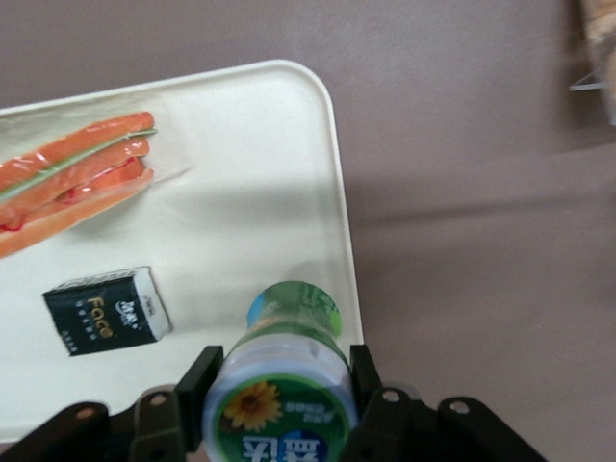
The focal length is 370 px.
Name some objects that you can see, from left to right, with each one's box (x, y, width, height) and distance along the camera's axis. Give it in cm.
- white plastic tray: [0, 61, 363, 380], 26.4 cm
- clear plastic food package: [0, 112, 156, 146], 19.2 cm

